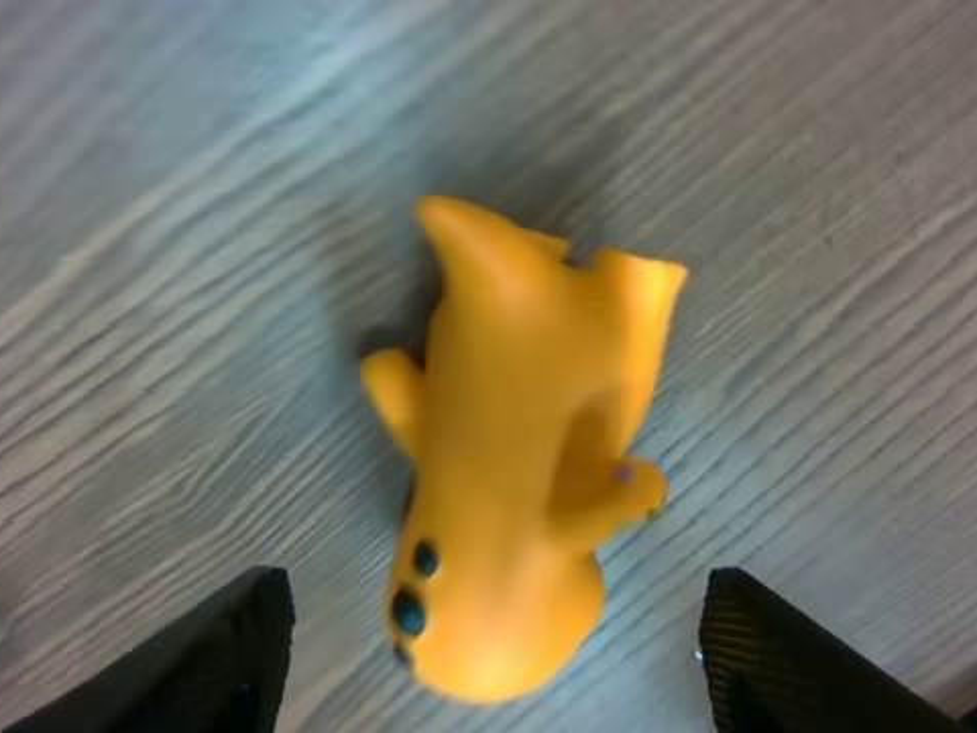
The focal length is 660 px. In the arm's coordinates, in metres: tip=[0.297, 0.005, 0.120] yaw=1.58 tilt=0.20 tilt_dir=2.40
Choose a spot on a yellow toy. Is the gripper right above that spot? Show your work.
Yellow toy: pixel (522, 489)
Spot straight below the gripper: (442, 414)
Error right in the picture: about 0.019 m
Error up in the picture: about -0.015 m
Picture right, in the arm's axes = (cos(yaw), sin(yaw)) = (cos(1.58), sin(1.58)) = (-0.009, 1.000)
Picture up, in the arm's axes = (-sin(yaw), cos(yaw)) = (-1.000, -0.009)
Move = error right * picture right + error up * picture up = 0.019 * (-0.009, 1.000) + (-0.015) * (-1.000, -0.009) = (0.015, 0.019) m
New position = tip + move = (0.297, 0.005) + (0.015, 0.019) = (0.312, 0.024) m
Distance to move = sqrt(0.015^2 + 0.019^2) = 0.024 m
Lined up (within 0.02 m)? 0.024 >= 0.02, so no
